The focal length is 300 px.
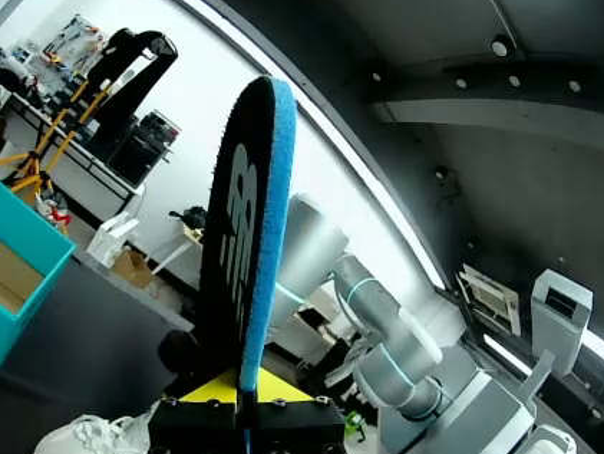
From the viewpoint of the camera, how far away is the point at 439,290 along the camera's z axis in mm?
4744

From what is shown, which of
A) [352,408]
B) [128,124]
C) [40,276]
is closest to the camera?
[40,276]

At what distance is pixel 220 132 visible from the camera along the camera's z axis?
298.3 cm

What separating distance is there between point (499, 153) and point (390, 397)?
9.379 ft

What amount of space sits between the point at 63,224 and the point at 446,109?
10.308 ft

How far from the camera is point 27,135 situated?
2103 mm

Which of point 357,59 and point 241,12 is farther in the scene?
point 357,59

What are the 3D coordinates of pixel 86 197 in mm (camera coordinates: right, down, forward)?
(-2204, -358, 2567)

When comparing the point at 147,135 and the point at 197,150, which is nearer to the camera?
the point at 147,135

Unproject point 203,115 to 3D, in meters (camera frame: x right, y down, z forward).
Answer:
(-0.977, -1.169, 2.866)

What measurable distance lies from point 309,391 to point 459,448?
2625 mm

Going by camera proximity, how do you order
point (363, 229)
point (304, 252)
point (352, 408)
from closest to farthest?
1. point (304, 252)
2. point (352, 408)
3. point (363, 229)

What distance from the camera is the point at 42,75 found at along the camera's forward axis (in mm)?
1973

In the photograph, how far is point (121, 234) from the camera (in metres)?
2.203

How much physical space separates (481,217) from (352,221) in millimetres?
1787

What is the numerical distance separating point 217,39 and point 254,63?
1.635 ft

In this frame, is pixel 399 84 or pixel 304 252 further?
pixel 399 84

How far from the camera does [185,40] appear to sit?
2607 mm

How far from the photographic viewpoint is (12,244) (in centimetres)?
51.3

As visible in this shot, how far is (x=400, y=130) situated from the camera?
3351mm

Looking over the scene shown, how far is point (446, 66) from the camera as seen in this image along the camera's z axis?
7.031 feet

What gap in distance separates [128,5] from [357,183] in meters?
3.506

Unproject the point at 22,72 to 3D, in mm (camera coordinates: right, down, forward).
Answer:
(-2502, -1588, 1645)
